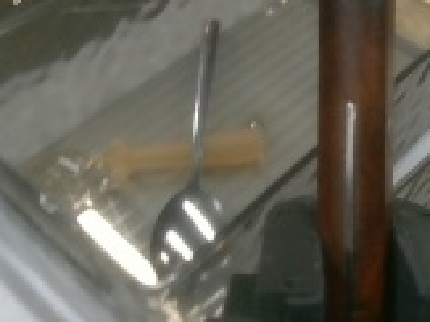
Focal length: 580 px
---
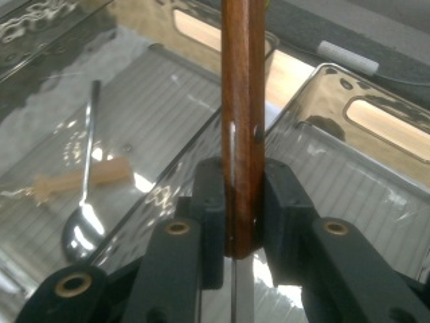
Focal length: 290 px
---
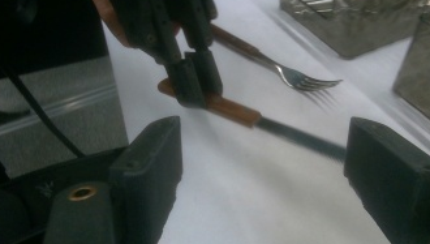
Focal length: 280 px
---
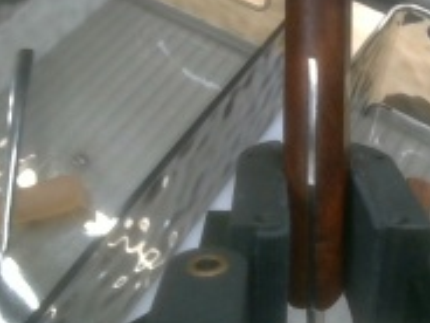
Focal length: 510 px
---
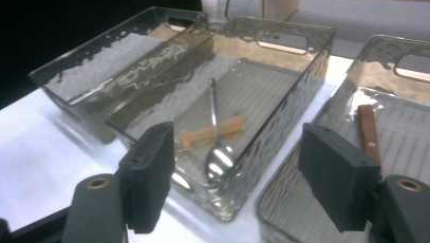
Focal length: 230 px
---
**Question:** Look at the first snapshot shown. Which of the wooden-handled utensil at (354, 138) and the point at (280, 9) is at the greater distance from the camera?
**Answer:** The point at (280, 9)

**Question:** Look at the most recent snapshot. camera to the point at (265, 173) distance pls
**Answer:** 25.0 centimetres

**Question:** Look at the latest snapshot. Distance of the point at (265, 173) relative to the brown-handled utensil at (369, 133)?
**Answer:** 12.3 centimetres

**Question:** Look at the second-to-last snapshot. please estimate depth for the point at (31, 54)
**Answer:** 30.5 centimetres

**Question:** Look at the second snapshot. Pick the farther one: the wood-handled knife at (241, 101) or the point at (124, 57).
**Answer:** The point at (124, 57)

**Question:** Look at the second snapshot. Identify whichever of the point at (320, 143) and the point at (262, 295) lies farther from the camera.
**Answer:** The point at (320, 143)

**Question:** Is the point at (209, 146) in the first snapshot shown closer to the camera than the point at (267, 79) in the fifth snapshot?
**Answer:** Yes

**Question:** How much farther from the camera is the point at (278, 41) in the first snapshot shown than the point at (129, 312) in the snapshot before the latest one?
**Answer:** 13.8 centimetres

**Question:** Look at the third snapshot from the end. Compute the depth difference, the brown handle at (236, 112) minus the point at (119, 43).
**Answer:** -16.4 centimetres

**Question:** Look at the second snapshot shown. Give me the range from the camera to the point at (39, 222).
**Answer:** 24.1 centimetres

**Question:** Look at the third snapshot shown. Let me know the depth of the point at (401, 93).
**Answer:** 24.5 centimetres

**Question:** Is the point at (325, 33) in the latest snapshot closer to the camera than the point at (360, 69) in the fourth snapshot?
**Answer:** No

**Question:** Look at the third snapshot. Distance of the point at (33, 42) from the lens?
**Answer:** 127.1 centimetres

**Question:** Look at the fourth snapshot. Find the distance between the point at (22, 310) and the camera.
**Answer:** 24.5 centimetres

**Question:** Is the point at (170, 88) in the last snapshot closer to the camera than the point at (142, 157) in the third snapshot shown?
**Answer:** No

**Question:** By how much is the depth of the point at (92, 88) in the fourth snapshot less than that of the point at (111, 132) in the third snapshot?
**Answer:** 83.3 centimetres

